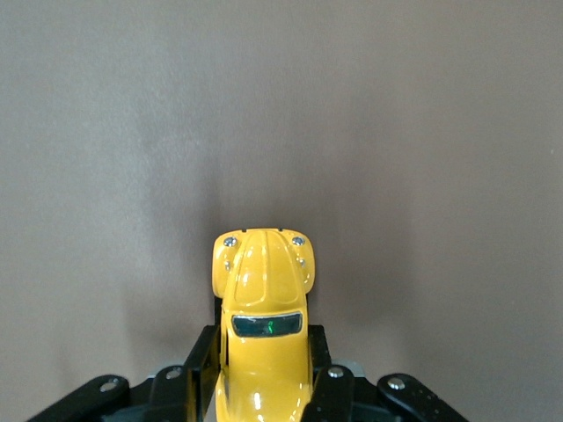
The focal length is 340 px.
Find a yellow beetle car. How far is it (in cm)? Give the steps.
Position in the image: (262, 265)
Endpoints: (221, 325), (307, 325)
Size in the image = 307 - 221 = 86 px
Physical size ≈ 3.4 cm
Distance from the camera = focal length * physical size / size in the image = 340 * 3.4 / 86 = 13.4 cm
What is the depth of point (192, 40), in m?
0.16
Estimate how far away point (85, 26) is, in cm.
15.0
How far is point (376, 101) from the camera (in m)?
0.17
